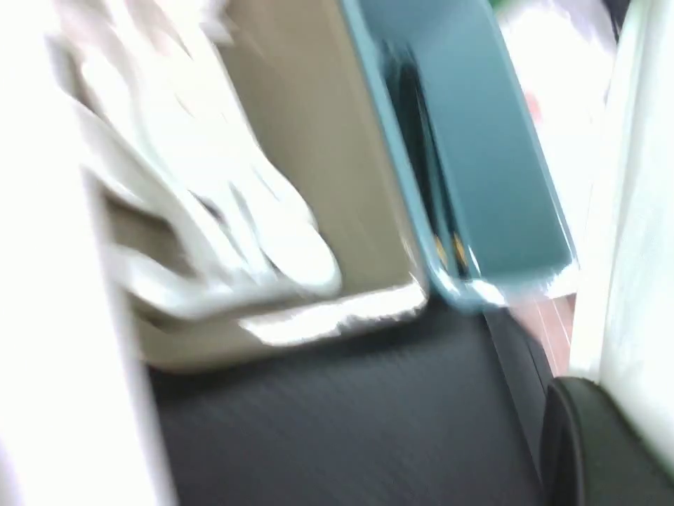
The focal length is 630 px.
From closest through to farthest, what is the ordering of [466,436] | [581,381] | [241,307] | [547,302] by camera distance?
[581,381]
[241,307]
[466,436]
[547,302]

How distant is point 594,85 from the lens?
101.1 cm

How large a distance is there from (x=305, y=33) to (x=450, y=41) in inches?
9.53

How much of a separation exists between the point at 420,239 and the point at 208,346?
18.7 centimetres

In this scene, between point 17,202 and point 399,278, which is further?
point 399,278

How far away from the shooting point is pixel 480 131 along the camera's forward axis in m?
0.643

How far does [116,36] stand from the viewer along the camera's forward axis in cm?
39.2

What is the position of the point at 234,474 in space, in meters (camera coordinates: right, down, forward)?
(-0.063, 0.137, 0.395)

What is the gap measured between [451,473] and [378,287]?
0.632ft

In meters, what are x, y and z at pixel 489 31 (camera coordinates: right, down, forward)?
(0.152, -0.219, 0.628)

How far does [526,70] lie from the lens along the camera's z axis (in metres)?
0.857

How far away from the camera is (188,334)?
316 millimetres

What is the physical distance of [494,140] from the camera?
0.634 m

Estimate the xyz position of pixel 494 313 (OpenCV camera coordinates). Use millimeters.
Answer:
(155, 60, 618)

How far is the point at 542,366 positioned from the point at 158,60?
1.444 feet

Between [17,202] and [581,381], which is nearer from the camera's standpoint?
[581,381]

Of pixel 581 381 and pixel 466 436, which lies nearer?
pixel 581 381

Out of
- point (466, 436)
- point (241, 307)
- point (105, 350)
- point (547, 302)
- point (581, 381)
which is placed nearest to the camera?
point (581, 381)

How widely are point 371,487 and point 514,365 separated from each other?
21.9 centimetres

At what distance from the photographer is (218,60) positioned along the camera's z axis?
46.4 centimetres

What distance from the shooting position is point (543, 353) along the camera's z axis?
62.0 cm

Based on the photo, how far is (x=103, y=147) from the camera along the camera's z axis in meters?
0.370

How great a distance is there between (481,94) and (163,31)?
33.7cm
